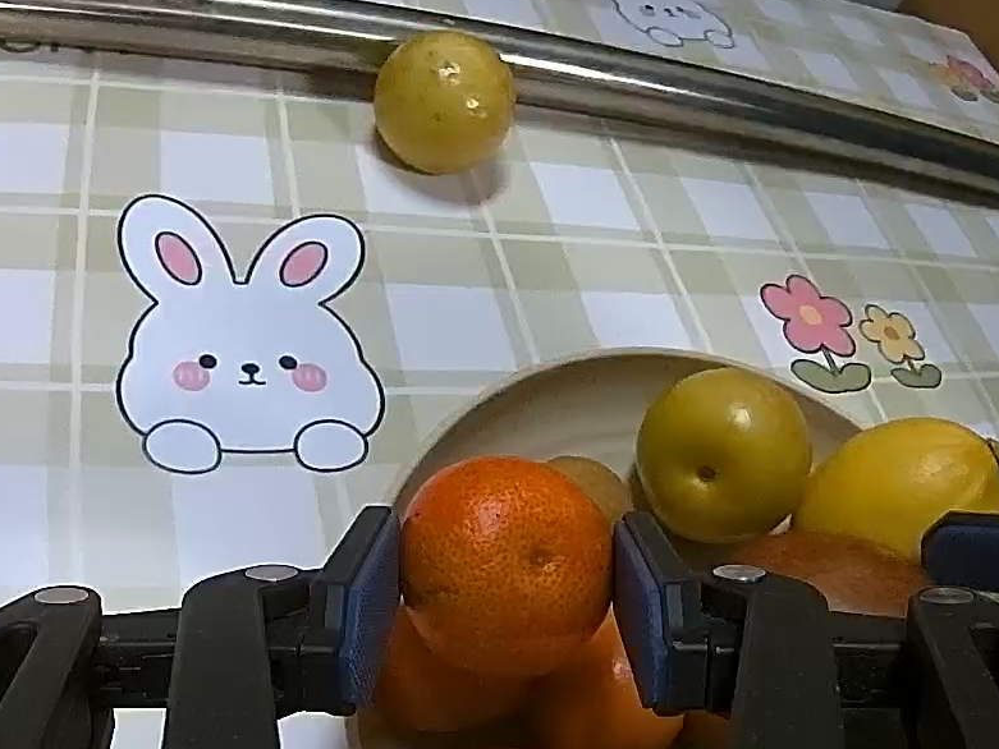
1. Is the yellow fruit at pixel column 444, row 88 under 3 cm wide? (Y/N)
N
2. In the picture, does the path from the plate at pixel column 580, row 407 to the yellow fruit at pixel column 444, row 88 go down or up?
up
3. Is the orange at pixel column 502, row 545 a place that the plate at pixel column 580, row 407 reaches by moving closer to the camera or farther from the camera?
closer
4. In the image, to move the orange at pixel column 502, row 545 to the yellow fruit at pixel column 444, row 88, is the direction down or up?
up
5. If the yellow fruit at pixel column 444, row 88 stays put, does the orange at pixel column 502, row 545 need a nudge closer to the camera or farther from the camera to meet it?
farther
